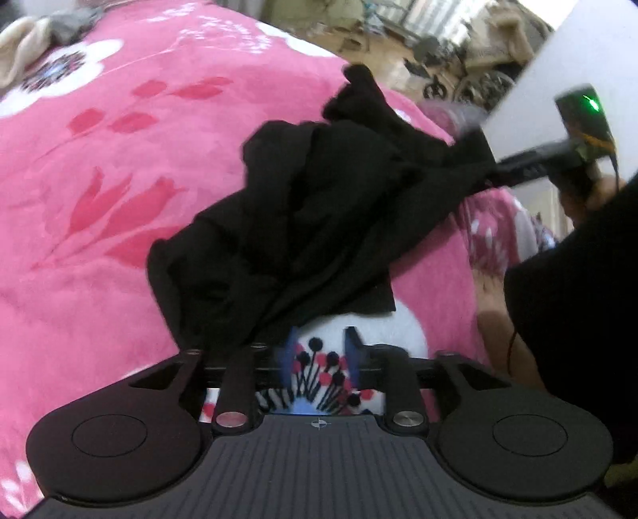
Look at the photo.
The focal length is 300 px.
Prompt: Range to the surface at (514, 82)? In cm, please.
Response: About 93.7 centimeters

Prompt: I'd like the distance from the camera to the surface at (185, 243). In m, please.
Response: About 0.184 meters

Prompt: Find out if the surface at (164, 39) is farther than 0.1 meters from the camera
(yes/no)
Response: Yes

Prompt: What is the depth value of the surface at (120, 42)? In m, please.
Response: About 0.315 meters

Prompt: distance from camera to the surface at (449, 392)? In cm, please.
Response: About 7.5 centimeters

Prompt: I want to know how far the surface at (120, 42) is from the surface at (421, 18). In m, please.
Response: About 2.873 meters

